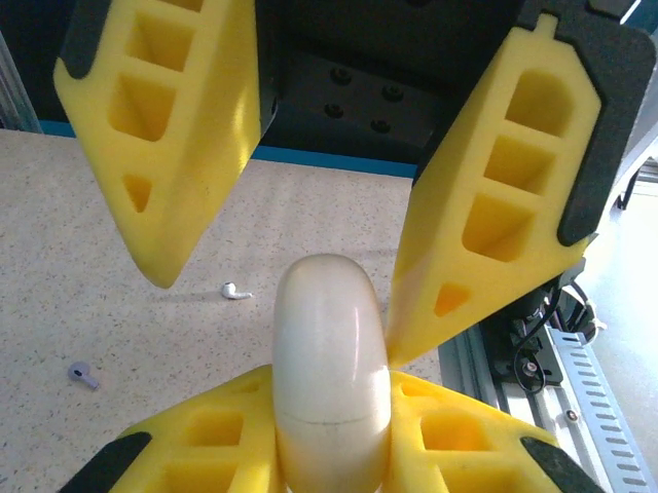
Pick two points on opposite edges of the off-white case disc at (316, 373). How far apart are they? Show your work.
Physical size ≈ 1.9 cm
Edge pixels: (272, 373), (389, 373)
Size in pixels = 389 − 272 = 117 px
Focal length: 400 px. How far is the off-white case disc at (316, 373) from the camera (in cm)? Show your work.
Distance = focal length × physical size ÷ size in pixels = 400 × 1.9 ÷ 117 = 6.5 cm
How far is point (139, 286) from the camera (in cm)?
43.9
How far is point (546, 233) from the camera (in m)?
0.068
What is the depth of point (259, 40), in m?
0.091
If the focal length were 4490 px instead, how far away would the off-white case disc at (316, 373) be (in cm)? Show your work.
Distance = focal length × physical size ÷ size in pixels = 4490 × 1.9 ÷ 117 = 72.9 cm
